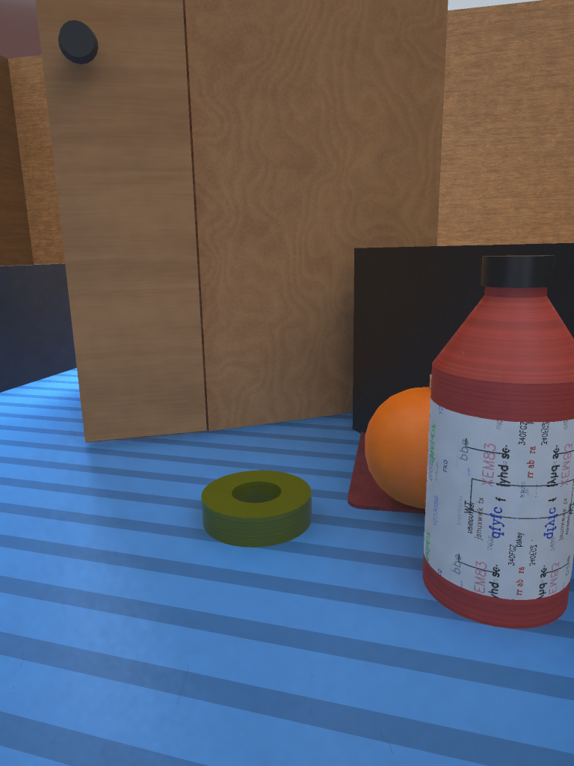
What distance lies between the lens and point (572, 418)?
22.7 centimetres

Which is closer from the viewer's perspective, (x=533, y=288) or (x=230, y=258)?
(x=533, y=288)

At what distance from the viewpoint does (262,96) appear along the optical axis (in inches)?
18.53

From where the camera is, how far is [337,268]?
1.737 ft

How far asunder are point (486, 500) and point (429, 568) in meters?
0.06

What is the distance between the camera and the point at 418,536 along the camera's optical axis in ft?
1.07

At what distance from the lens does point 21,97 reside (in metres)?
4.17

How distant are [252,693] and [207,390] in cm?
32.4

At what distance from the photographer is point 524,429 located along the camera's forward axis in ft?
0.74

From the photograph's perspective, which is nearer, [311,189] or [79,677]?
[79,677]

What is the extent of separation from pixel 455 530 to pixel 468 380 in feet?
0.23

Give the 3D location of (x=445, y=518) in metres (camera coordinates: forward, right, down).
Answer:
(0.255, 0.074, 0.064)

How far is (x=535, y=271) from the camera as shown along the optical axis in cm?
22.9

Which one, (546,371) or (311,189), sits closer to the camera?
(546,371)

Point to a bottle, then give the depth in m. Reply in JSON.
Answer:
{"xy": [503, 455], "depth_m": 0.230}

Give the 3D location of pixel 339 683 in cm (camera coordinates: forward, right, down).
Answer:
(21.8, 2.1, 12.0)

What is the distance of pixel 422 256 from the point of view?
40.5 cm

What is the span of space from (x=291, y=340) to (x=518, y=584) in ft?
1.08
